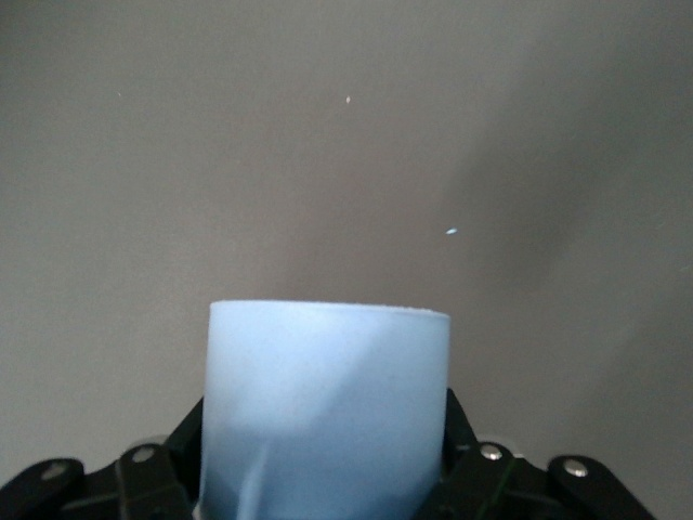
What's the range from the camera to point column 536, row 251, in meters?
Roughly 0.391 m.
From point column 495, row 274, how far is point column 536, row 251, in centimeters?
Close to 4.3 cm.
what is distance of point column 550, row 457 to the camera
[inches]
Estimated at 16.9 in.
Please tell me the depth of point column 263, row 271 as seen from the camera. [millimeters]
Approximately 403 mm.
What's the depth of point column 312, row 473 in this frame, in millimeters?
It's roughly 104 mm from the lens.
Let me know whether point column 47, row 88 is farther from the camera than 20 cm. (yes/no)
Yes.
